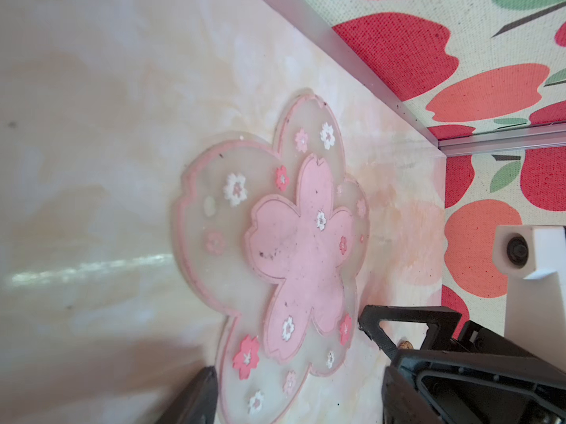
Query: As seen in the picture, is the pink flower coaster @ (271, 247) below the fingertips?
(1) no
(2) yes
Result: (1)
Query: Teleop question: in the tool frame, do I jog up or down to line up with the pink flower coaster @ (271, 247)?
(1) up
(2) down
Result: (1)
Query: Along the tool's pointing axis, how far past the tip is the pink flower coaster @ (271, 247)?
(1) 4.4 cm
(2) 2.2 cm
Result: (1)
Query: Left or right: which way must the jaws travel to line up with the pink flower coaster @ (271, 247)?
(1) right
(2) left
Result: (2)
